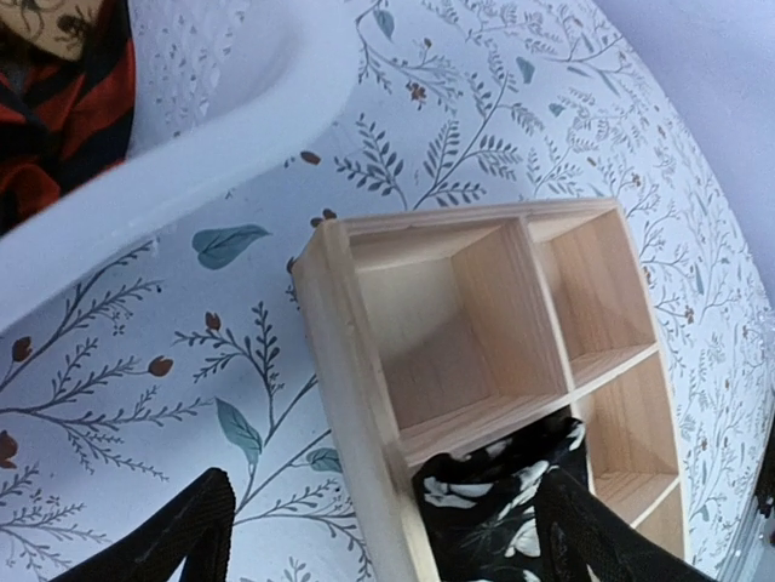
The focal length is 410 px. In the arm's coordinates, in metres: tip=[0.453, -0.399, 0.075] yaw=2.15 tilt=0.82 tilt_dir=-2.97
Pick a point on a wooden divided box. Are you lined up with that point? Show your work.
Wooden divided box: pixel (464, 324)
Spot straight below the gripper: (319, 459)
Gap right in the image ≈ 0.069 m
Gap up in the image ≈ 0.060 m
Image right, in the arm's axes = (cos(yaw), sin(yaw)) = (cos(2.15), sin(2.15)) = (-0.547, 0.837)
Image up, in the arm's axes = (-sin(yaw), cos(yaw)) = (-0.837, -0.547)
Move = gap right × image right + gap up × image up = 0.069 × (-0.547, 0.837) + 0.060 × (-0.837, -0.547) = (-0.088, 0.025) m
Goal = tip + move = (0.453, -0.399) + (-0.088, 0.025) = (0.365, -0.374) m
Length of the move = √((-0.088)² + 0.025²) = 0.091 m
Lined up (within 0.02 m)? 0.091 ≥ 0.02, so no
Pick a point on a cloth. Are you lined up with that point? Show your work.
Cloth: pixel (65, 127)
Spot straight below the gripper: (319, 459)
Gap right in the image ≈ -0.123 m
Gap up in the image ≈ 0.124 m
Image right, in the arm's axes = (cos(yaw), sin(yaw)) = (cos(2.15), sin(2.15)) = (-0.547, 0.837)
Image up, in the arm's axes = (-sin(yaw), cos(yaw)) = (-0.837, -0.547)
Move = gap right × image right + gap up × image up = -0.123 × (-0.547, 0.837) + 0.124 × (-0.837, -0.547) = (-0.037, -0.171) m
Goal = tip + move = (0.453, -0.399) + (-0.037, -0.171) = (0.416, -0.570) m
Length of the move = √((-0.037)² + (-0.171)²) = 0.175 m
Lined up (within 0.02 m)? 0.175 ≥ 0.02, so no
